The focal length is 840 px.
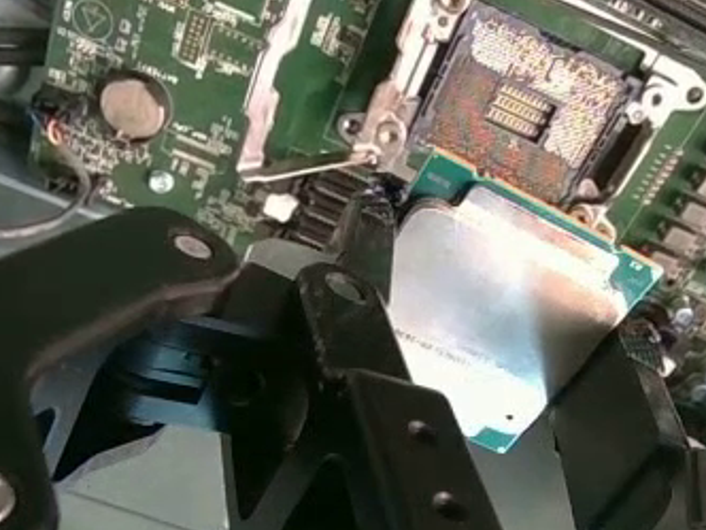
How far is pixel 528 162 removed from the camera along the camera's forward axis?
0.28 meters

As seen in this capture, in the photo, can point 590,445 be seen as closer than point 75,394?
No

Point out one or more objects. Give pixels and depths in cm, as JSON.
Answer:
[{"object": "cpu", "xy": [505, 299], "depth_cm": 14.2}]

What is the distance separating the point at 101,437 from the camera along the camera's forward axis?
0.11 meters

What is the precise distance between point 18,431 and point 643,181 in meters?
0.24

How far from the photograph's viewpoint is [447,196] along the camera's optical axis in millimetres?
139

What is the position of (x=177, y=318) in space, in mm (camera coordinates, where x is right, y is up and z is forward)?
(-21, -7, 103)

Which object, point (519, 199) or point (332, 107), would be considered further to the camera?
point (332, 107)

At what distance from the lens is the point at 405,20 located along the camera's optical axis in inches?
10.07

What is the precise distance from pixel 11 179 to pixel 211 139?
0.07 meters

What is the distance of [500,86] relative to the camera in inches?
10.43

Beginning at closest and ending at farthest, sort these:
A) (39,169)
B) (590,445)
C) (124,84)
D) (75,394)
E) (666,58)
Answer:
1. (75,394)
2. (590,445)
3. (666,58)
4. (124,84)
5. (39,169)

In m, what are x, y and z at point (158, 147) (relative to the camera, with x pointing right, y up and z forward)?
(-0.064, 0.039, 0.294)

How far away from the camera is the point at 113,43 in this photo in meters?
0.28

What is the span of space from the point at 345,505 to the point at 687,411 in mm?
274

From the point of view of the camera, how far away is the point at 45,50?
0.29m

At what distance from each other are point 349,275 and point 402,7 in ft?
0.53

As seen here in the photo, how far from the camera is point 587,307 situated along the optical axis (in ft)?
0.47
